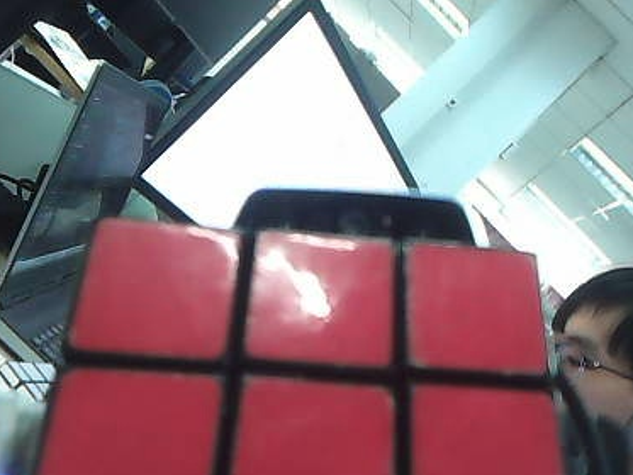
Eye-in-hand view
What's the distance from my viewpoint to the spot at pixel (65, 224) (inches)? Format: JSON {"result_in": 32.3}
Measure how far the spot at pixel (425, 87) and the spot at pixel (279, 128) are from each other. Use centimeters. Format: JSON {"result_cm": 283.4}
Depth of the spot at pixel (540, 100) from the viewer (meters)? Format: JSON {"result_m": 3.872}
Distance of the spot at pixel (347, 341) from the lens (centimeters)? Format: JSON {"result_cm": 8.8}
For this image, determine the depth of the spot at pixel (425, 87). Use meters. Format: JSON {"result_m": 3.906}
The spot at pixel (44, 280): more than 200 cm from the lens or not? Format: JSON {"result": false}
